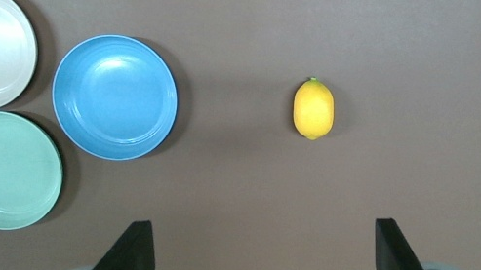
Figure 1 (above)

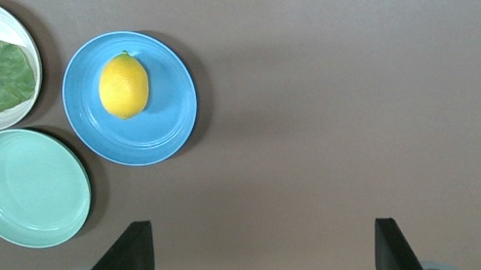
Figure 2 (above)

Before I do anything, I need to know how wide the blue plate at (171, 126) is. 19.5 cm.
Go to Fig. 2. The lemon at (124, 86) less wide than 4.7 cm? No.
